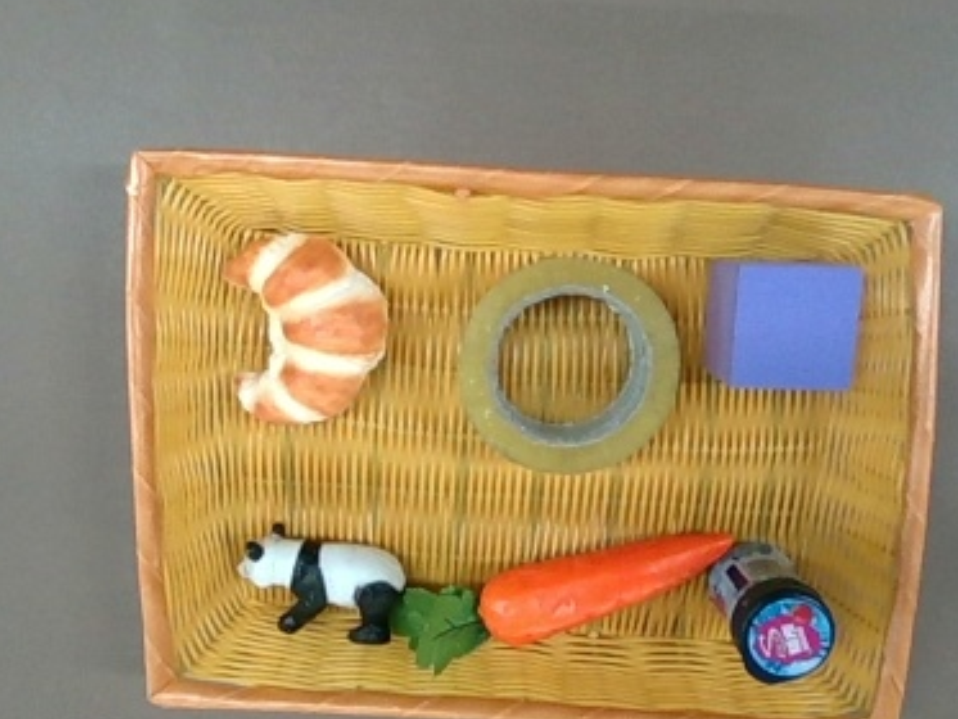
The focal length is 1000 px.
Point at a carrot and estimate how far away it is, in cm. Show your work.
Location: (540, 599)
Edge pixels: (484, 618), (730, 536)
Span in the image = √((730 − 484)² + (618 − 536)²) = 259 px
Physical span ≈ 14.2 cm
Distance from the camera = focal length × physical span ÷ span in the image = 1000 × 14.2 ÷ 259 = 54.8 cm
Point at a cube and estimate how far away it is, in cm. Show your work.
Location: (784, 322)
Edge pixels: (783, 389), (787, 263)
Span in the image = √((787 − 783)² + (389 − 263)²) = 126 px
Physical span ≈ 6.1 cm
Distance from the camera = focal length × physical span ÷ span in the image = 1000 × 6.1 ÷ 126 = 48.4 cm
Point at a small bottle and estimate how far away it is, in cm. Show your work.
Location: (779, 617)
Edge pixels: (733, 630), (814, 589)
Span in the image = √((814 − 733)² + (630 − 589)²) = 91 px
Physical span ≈ 4.4 cm
Distance from the camera = focal length × physical span ÷ span in the image = 1000 × 4.4 ÷ 91 = 48.4 cm
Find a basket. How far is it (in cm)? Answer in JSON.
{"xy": [807, 471], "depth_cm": 55.6}
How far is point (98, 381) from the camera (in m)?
0.560
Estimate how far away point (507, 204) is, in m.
0.492
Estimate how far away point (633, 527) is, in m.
0.564
